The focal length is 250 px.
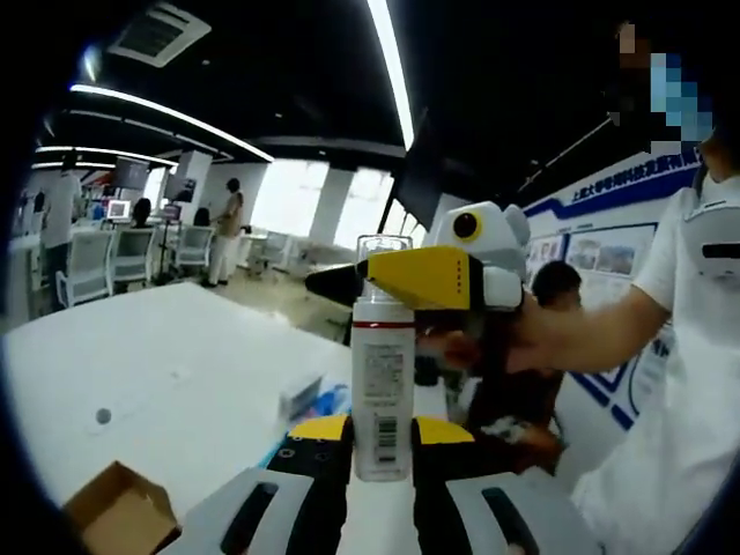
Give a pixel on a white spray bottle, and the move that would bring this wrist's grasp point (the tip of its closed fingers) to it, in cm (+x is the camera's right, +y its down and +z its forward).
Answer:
(382,393), offset (0.3, -1.3, -2.9)

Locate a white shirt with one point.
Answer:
(682, 382)

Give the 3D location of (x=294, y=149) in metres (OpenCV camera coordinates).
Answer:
(-1.847, -3.226, 4.215)

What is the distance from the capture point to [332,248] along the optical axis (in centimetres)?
462.2

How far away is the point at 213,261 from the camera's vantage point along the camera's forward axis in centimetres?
278.3

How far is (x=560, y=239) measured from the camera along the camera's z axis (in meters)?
2.166

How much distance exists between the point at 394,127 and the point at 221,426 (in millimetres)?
3717

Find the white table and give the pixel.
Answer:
(174,359)

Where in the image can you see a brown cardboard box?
(121, 509)

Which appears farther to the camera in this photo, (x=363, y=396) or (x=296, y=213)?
(x=296, y=213)

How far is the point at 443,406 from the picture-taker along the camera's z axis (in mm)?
603

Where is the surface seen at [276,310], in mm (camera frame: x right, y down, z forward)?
(-1325, 115, 2903)

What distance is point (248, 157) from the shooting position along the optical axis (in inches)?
173.79

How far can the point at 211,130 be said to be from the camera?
2700 millimetres

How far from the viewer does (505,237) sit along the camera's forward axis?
16.1cm

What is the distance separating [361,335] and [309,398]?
0.418m

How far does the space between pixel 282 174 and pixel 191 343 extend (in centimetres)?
519.0

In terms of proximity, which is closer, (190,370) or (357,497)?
(357,497)

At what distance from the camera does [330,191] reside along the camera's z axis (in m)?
4.461

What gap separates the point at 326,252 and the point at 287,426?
4491 millimetres

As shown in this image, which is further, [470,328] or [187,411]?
[187,411]
